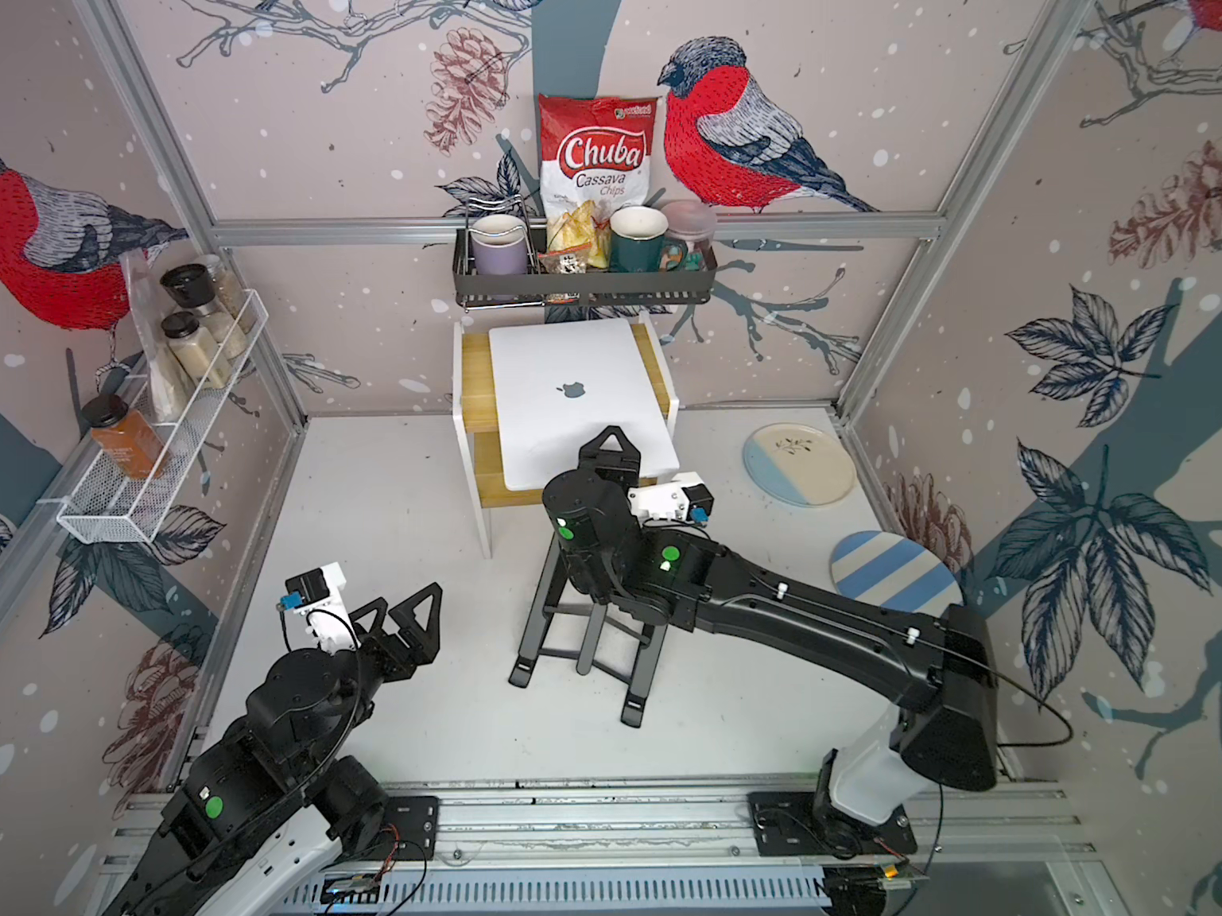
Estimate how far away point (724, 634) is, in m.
0.503
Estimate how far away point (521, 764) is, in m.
0.804
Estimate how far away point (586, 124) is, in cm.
78.0
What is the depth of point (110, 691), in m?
0.773
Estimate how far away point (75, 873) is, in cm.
67.6
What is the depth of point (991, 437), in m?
0.890
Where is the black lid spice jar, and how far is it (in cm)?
(192, 286), 79.1 cm
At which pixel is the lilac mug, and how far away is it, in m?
(498, 240), 0.822 m
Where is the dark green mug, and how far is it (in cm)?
(638, 237), 81.0 cm
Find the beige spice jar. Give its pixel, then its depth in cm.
(193, 347), 77.1 cm
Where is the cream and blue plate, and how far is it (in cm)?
(792, 463), 113.6 cm
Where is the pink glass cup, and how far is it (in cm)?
(693, 222), 86.1 cm
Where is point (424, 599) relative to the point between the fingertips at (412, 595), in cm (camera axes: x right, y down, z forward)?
2.6, -0.9, -5.6
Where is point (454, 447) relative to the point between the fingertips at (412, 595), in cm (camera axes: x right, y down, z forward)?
3.5, -17.6, 9.2
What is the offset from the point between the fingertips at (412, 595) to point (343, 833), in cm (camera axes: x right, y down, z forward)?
-6.4, 24.8, -4.8
